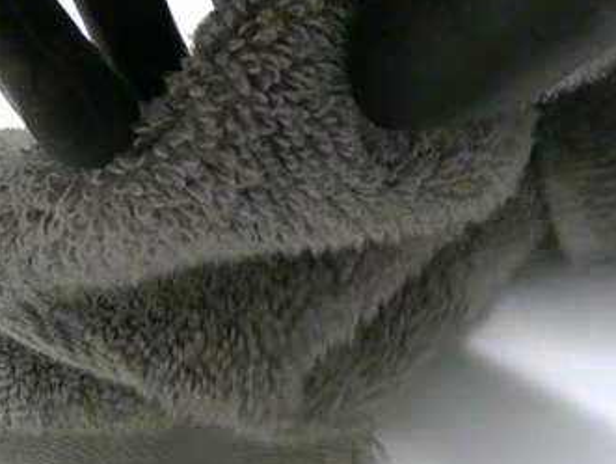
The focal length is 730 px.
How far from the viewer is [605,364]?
0.297 metres

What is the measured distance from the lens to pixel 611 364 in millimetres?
297

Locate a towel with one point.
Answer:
[239,274]

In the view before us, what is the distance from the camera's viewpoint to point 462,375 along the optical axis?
297mm

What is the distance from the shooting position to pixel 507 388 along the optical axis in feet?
0.959
